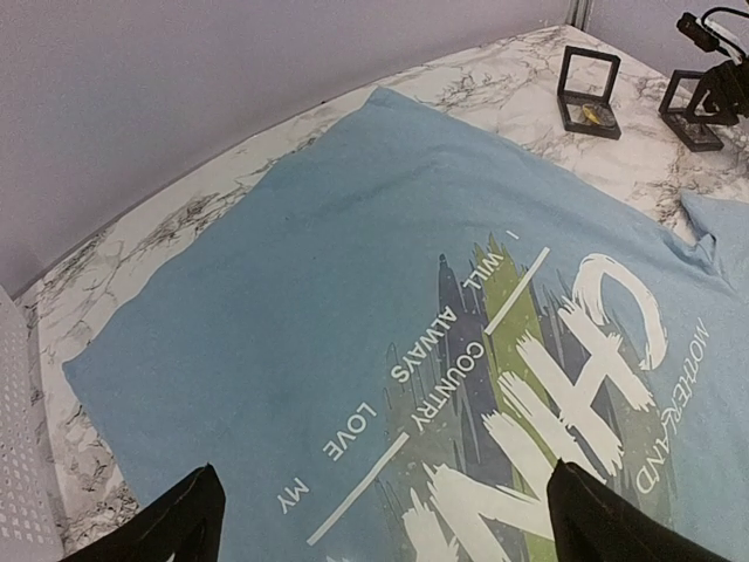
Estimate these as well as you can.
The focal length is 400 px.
> In this image, is the fabric at pixel <425, 316> less than 11 centimeters from the tips of the fingers?
no
